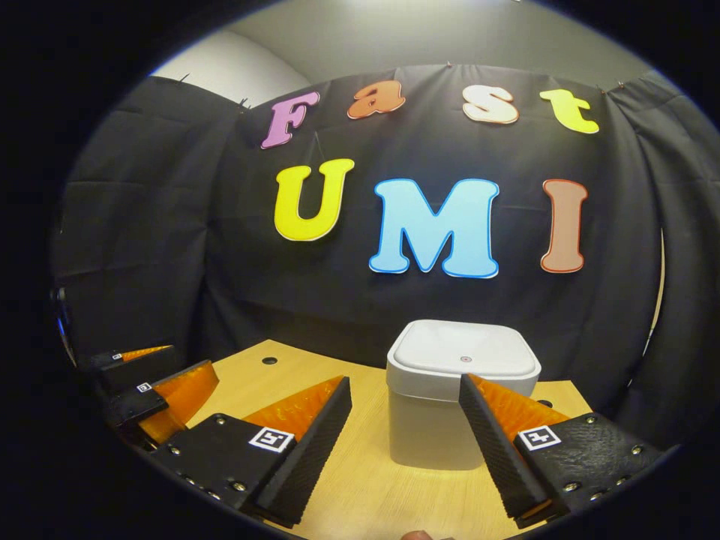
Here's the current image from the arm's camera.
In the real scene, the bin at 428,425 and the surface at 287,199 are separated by 0.776 metres, point to point.
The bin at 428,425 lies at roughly 0.235 metres from the camera.
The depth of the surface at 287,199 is 0.744 metres.
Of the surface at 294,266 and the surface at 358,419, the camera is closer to the surface at 358,419.
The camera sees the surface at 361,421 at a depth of 0.421 metres.
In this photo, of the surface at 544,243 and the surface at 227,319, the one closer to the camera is the surface at 544,243.
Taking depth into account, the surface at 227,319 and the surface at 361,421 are 0.756 metres apart.
